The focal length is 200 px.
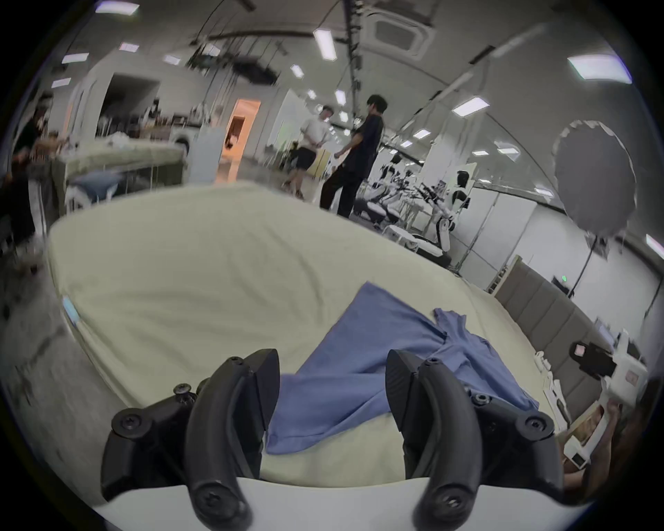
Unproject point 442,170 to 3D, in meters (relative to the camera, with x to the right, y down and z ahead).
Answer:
(3.458, -2.989, 5.060)

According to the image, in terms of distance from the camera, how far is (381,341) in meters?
0.327

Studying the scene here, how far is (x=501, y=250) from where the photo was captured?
2.266 metres

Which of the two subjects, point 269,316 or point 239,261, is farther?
point 239,261

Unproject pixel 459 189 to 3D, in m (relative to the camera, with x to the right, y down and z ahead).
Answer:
(1.736, -1.051, 2.183)

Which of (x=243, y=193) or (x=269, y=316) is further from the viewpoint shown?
(x=243, y=193)

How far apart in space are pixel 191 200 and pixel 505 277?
75.35 inches

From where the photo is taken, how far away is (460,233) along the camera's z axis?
3559 millimetres

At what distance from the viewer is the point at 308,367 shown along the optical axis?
24.1 centimetres

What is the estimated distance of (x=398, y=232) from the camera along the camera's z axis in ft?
5.447

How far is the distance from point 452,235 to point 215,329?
4.660 m

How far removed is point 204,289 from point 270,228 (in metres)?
0.353

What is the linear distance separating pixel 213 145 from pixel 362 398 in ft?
9.592

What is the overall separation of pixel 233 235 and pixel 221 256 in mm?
112

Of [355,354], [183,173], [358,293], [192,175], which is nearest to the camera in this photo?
[355,354]

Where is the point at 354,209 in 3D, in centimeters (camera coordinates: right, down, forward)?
(46.6, -119.2, 397.6)

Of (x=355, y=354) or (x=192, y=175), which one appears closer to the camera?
(x=355, y=354)

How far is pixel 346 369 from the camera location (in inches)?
9.99

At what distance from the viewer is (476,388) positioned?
287 millimetres

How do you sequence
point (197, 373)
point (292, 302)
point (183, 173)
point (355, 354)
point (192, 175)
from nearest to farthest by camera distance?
point (197, 373), point (355, 354), point (292, 302), point (183, 173), point (192, 175)

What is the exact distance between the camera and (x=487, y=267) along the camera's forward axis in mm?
2495

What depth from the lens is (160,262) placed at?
0.278 metres

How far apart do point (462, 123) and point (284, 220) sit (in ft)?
23.174
